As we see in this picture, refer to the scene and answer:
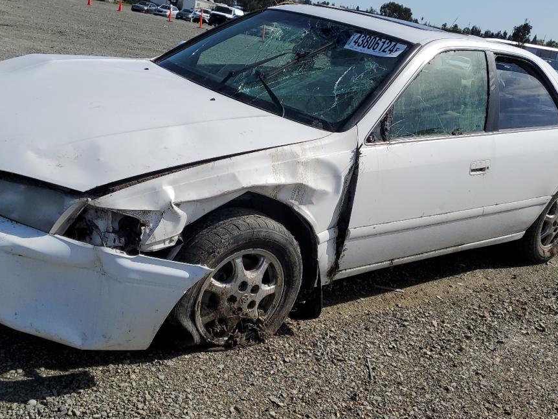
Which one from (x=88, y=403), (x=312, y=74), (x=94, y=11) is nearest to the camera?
(x=88, y=403)

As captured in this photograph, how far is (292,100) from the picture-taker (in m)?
3.62

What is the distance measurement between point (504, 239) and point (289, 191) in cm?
225

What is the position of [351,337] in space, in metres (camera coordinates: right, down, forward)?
(0.40, 0.70, 3.66)

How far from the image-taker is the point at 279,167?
10.1ft

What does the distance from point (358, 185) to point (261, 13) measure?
1837 millimetres

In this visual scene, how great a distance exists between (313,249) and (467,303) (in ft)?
5.14

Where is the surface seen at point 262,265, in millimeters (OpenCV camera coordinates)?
(-78, 267, 3179)

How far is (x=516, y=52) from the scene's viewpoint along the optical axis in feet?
15.2

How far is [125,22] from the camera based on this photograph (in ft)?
87.1

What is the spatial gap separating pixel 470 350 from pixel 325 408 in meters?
1.22

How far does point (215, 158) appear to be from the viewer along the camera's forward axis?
9.37ft

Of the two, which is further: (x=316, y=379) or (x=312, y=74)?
(x=312, y=74)

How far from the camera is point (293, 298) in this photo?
3379mm

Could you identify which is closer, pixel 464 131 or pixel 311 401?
pixel 311 401

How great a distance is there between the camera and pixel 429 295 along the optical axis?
4.46 m

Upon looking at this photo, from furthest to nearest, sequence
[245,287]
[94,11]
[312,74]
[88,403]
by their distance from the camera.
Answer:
[94,11]
[312,74]
[245,287]
[88,403]

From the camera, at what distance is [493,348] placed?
153 inches

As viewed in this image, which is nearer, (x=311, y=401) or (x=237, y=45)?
(x=311, y=401)

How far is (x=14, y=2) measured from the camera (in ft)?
91.5

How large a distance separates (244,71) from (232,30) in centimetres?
79

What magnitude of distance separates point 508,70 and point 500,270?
60.7 inches

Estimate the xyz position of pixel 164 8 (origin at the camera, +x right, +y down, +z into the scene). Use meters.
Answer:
(-8.71, -15.34, 50.80)
